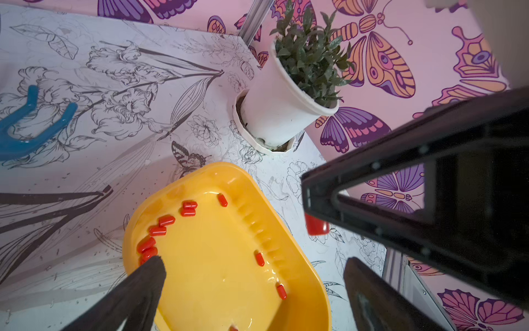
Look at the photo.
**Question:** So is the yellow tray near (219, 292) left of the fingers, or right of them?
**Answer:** Left

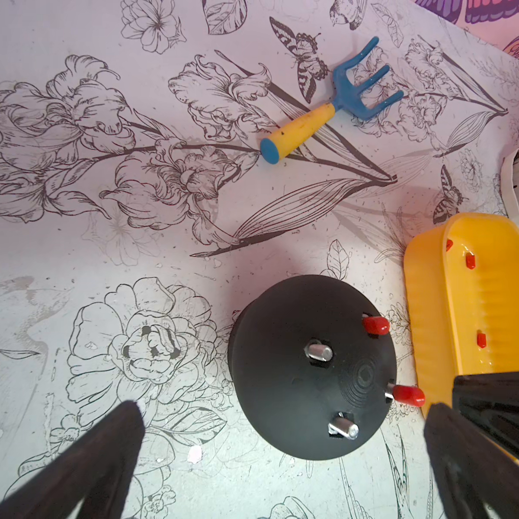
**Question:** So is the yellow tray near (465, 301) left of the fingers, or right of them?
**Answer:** Right

